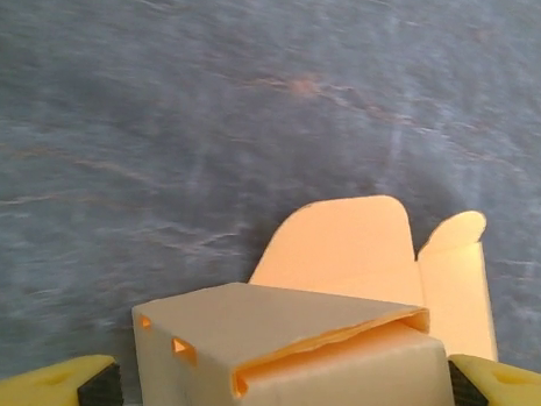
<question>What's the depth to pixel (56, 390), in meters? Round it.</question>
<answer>About 0.07 m</answer>
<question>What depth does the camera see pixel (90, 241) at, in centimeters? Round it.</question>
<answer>About 15 cm</answer>
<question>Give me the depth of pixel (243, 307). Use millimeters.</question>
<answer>About 121 mm</answer>
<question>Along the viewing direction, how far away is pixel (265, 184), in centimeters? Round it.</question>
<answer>About 19 cm</answer>
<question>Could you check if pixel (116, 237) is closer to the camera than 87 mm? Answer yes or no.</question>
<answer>No</answer>
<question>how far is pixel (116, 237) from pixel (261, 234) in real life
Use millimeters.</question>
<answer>About 58 mm</answer>
